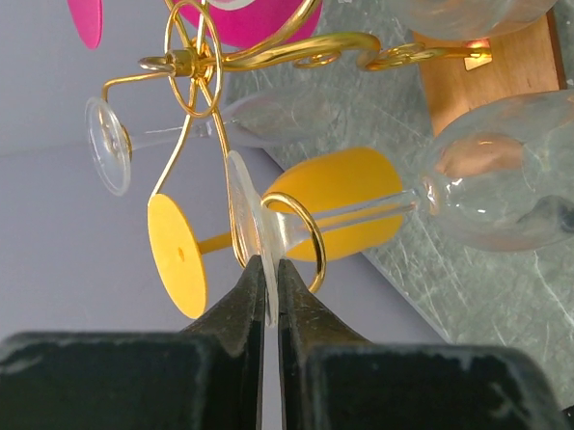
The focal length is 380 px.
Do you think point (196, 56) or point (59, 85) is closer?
point (196, 56)

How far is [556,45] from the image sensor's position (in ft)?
1.07

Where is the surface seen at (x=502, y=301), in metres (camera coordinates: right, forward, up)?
(0.243, 0.427, -0.097)

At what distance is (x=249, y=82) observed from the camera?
2.240ft

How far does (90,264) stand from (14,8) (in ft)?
1.08

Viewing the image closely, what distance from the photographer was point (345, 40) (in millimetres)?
215

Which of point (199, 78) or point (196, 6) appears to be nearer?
point (196, 6)

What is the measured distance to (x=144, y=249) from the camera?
504mm

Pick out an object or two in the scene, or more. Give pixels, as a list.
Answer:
- orange glass (332, 201)

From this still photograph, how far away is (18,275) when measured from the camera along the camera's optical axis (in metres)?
0.43

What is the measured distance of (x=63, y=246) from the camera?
472 millimetres

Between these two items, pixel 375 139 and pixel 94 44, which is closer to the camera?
pixel 94 44

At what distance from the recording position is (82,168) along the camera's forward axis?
0.58 m

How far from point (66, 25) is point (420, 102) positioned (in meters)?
0.47

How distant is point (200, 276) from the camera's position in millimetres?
209

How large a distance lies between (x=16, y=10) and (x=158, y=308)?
1.341 ft

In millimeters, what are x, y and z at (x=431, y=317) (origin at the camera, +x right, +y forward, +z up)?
(194, 507, -138)

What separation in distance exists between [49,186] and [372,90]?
0.47 metres
